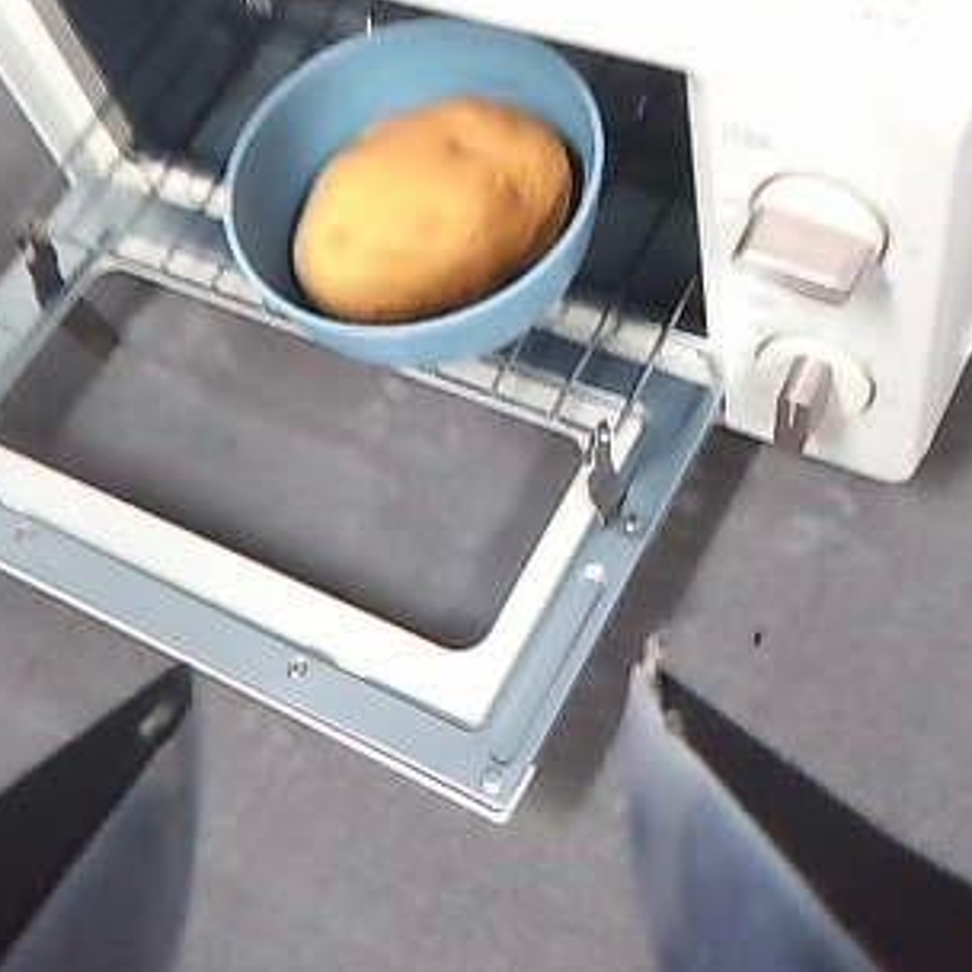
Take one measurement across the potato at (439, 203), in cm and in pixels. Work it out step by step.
True size: about 9.3 cm
Endpoints: (295, 276), (564, 142)
Size in the image = sqrt((564 - 295)^2 + (276 - 142)^2) = 301 px
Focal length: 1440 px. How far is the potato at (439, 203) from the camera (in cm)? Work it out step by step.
Distance = focal length * true size / size in the image = 1440 * 9.3 / 301 = 44.5 cm
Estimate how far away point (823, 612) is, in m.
0.48
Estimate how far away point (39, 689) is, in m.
0.54
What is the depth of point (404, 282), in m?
0.43
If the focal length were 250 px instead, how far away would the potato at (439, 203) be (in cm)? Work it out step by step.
Distance = focal length * true size / size in the image = 250 * 9.3 / 301 = 7.7 cm
